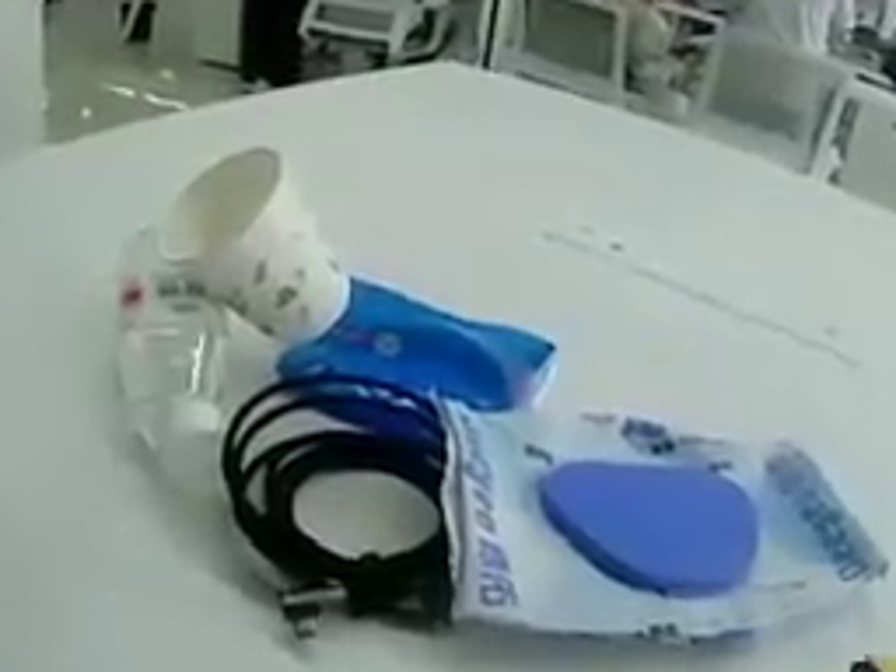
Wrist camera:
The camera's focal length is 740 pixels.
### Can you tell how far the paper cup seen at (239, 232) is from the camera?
Its depth is about 313mm.

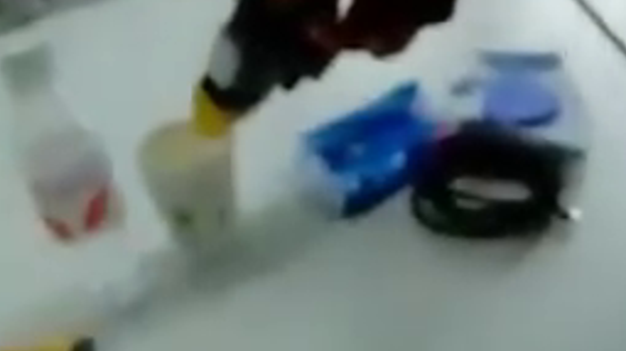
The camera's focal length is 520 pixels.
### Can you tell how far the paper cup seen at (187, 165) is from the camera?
Its depth is about 314mm.

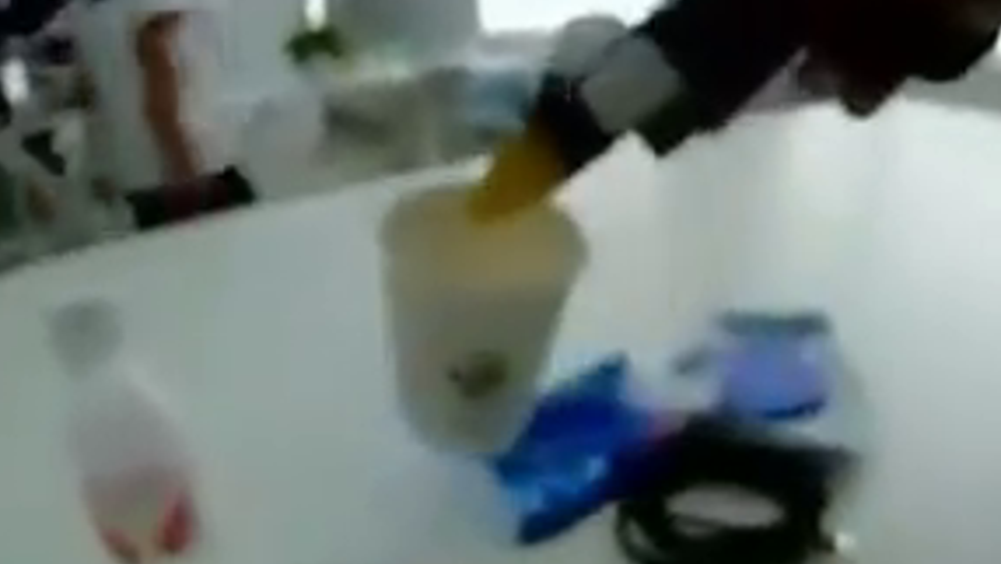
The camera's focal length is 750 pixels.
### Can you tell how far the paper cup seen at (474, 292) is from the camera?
Its depth is about 234mm.

